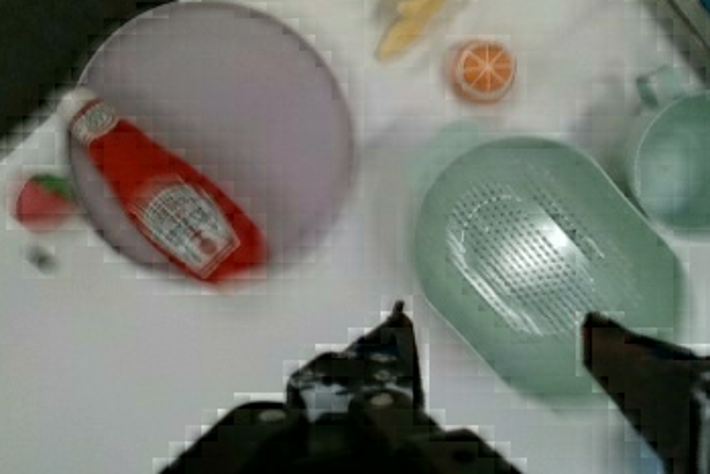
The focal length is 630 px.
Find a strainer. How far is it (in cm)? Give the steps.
Location: (548, 255)
Edges: (463, 335), (624, 195)
Size in pixels = √((624 - 463)² + (335 - 195)²) = 213 px
Physical size ≈ 17.9 cm
Depth = focal length · physical size / size in pixels = 630 · 17.9 / 213 = 52.9 cm
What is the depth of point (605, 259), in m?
0.544
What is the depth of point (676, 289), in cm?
52.7
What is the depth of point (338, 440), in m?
0.106
